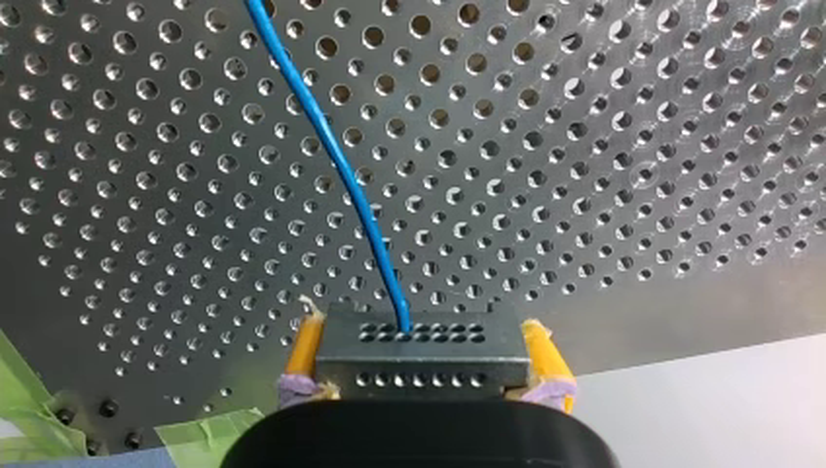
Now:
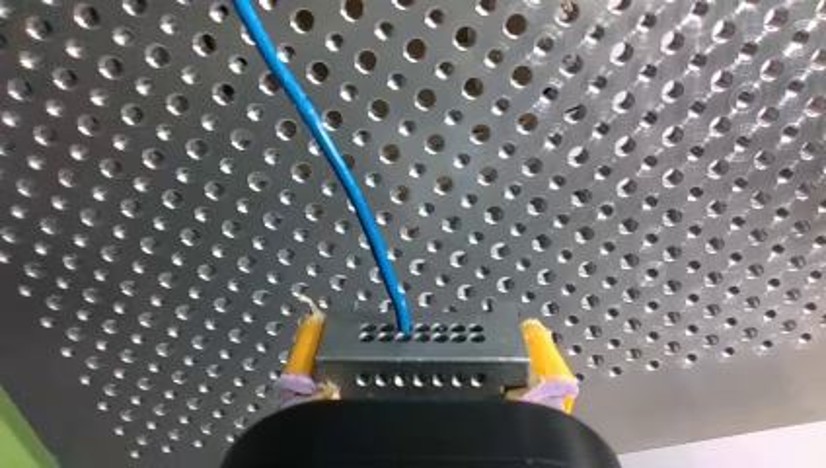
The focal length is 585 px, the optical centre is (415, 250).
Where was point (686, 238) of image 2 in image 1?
[681, 136]
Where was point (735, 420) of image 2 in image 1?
[726, 335]
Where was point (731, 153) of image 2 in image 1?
[729, 38]
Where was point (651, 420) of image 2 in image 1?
[641, 335]
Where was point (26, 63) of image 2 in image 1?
out of view
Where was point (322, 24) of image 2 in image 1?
out of view
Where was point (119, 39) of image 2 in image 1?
out of view
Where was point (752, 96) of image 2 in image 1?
out of view
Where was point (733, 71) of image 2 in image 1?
out of view
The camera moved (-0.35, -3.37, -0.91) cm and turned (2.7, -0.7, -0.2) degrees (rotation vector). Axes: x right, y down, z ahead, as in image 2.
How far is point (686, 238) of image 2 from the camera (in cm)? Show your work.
Match in image 1: (681, 136)
Lens distortion: small
With the camera's turn undone = (681, 136) rotated by (-2.7, 0.7, 0.2) degrees = (688, 165)
Disparity in y = 165 - 238 = -73 px
Pixels from centre = 165 - 250 = -85 px
Depth = (focal length * move down - pixels from centre * move ahead) / disparity = (585 * (-3.37) - (-85) * (-0.91)) / (-73) = (-1971.45 - 77.35) / (-73) = -2048.8 / (-73) = 28.1 cm
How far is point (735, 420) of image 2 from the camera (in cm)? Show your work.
Match in image 1: (726, 335)
Lens distortion: small
With the camera's turn undone = (726, 335) rotated by (-2.7, 0.7, 0.2) degrees = (737, 365)
Disparity in y = 365 - 420 = -55 px
Pixels from centre = 365 - 250 = 115 px
Depth = (focal length * move down - pixels from centre * move ahead) / disparity = (585 * (-3.37) - 115 * (-0.91)) / (-55) = (-1971.45 - (-104.65)) / (-55) = -1866.8 / (-55) = 33.9 cm
